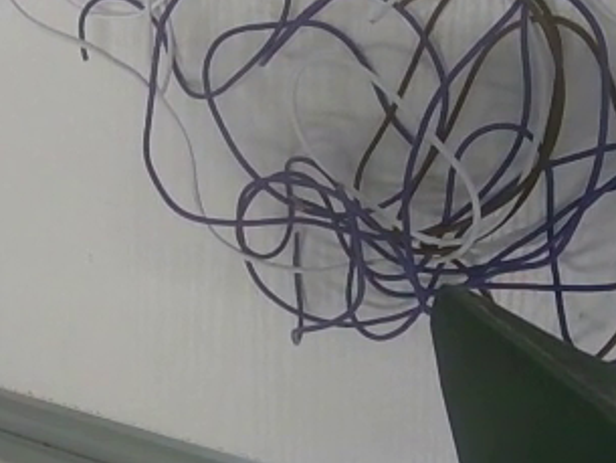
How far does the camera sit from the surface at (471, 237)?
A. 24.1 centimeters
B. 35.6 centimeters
A. 24.1 centimeters

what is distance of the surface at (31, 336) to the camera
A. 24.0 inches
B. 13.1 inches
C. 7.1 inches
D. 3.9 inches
B. 13.1 inches

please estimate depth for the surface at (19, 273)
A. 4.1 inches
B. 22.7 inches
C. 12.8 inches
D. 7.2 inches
C. 12.8 inches

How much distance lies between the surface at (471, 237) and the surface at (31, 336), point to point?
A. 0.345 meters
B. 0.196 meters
B. 0.196 meters

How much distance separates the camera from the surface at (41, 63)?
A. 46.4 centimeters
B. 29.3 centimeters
B. 29.3 centimeters

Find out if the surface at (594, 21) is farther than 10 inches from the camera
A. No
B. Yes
A. No

